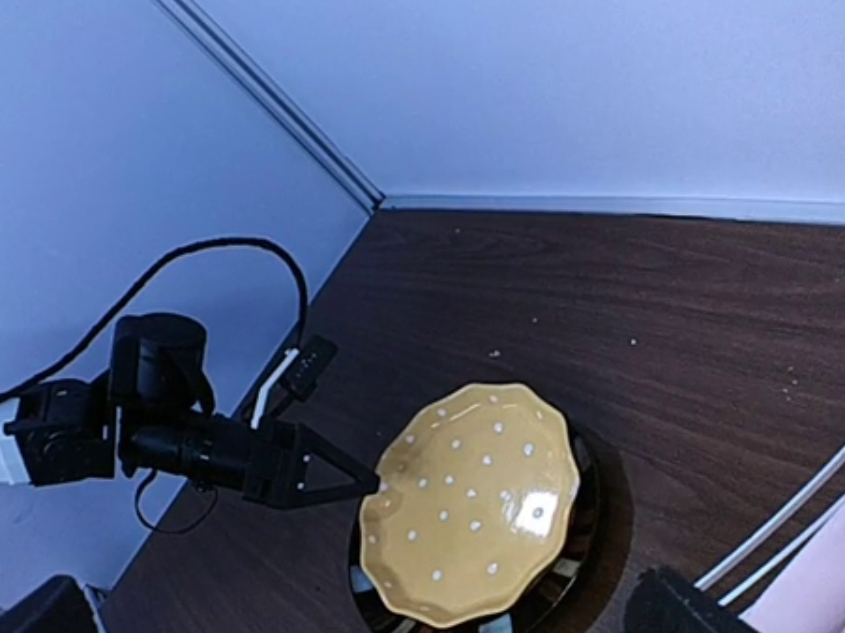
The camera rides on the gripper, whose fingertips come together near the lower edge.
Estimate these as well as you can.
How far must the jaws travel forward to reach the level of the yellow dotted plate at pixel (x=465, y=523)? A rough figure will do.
277 mm

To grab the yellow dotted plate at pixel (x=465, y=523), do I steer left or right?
right

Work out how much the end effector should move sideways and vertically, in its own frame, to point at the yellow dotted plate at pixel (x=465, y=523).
right 82 mm, down 260 mm

